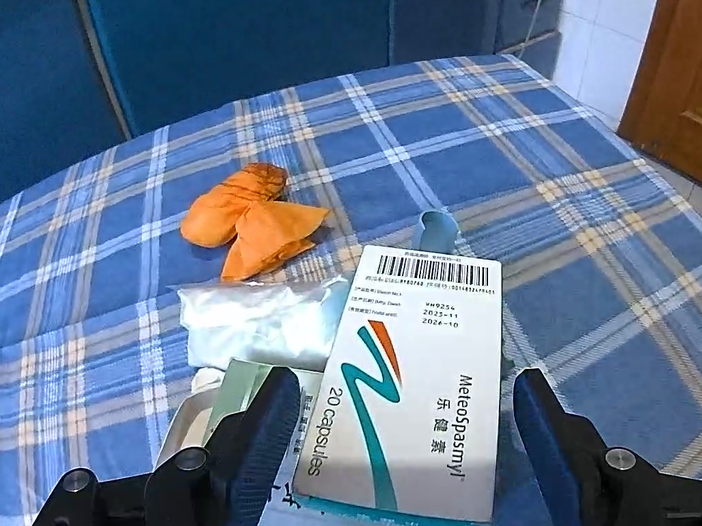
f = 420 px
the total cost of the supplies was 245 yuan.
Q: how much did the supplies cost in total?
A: 245 yuan
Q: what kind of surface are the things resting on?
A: a checked cloth
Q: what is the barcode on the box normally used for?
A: scanning to identify the product
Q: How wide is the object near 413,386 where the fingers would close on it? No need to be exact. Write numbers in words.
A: Two inches.
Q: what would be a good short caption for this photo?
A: robot gripper reaching for a capsule box
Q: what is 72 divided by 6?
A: 12
